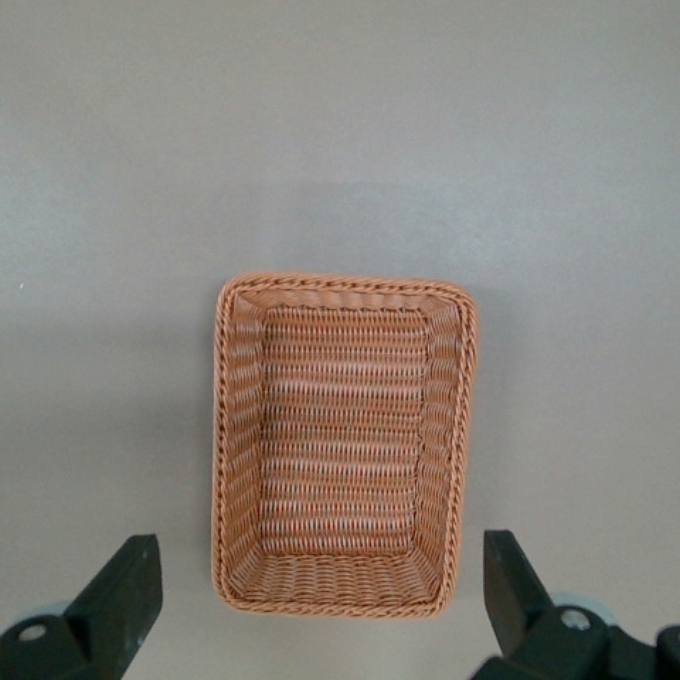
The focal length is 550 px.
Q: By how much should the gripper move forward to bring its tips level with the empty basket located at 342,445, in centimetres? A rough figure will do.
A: 41 cm forward.
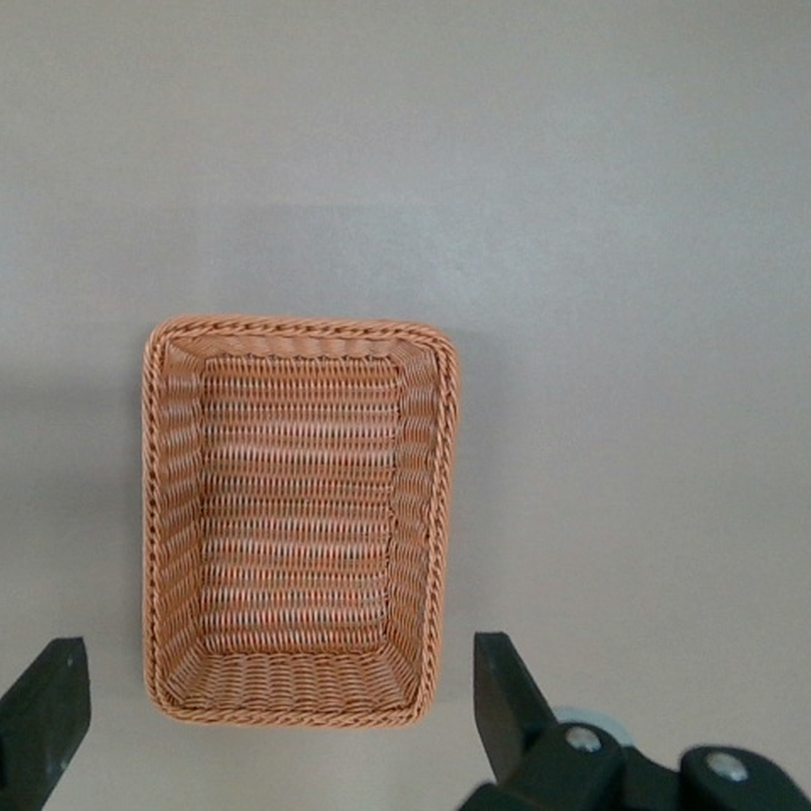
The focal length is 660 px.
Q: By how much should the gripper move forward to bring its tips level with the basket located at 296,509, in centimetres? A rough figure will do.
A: 40 cm forward.
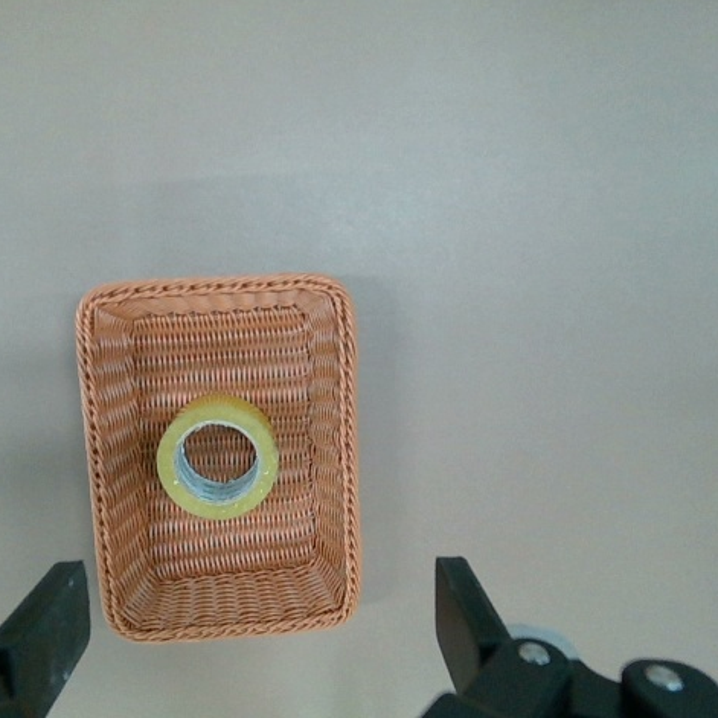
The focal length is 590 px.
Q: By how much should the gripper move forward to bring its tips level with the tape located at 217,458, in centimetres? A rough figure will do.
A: 42 cm forward.
